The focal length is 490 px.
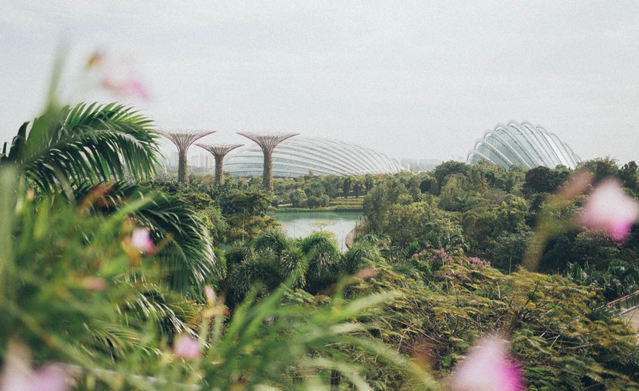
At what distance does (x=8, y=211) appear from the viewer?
1245 millimetres

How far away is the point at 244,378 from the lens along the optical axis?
144 centimetres

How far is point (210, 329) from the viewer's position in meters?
9.38

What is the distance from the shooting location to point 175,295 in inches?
135

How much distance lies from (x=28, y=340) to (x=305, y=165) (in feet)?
233

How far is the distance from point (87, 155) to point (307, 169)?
6823cm

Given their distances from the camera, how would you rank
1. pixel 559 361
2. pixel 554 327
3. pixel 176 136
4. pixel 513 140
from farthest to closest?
1. pixel 513 140
2. pixel 176 136
3. pixel 554 327
4. pixel 559 361

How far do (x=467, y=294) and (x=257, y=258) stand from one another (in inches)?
246

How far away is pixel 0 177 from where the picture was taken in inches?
56.7

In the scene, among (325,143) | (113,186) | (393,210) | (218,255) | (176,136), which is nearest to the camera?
(113,186)

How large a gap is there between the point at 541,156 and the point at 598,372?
59.6 metres

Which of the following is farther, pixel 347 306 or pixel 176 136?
pixel 176 136

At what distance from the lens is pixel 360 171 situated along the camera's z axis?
73375 mm

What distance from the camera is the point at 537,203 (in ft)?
70.3

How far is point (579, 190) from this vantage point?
2297cm

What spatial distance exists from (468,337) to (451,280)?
243 centimetres

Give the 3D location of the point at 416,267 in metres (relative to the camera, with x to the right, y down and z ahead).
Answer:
(3.15, 2.34, 15.85)

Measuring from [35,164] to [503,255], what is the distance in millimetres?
17404

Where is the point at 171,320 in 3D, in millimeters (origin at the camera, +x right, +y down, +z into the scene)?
(-1147, 972, 3775)

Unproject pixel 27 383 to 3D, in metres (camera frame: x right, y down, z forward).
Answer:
(-0.69, 0.44, 1.14)

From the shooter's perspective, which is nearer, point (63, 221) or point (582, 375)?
point (63, 221)

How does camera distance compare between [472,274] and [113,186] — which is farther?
[472,274]

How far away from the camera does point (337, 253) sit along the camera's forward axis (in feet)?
44.5
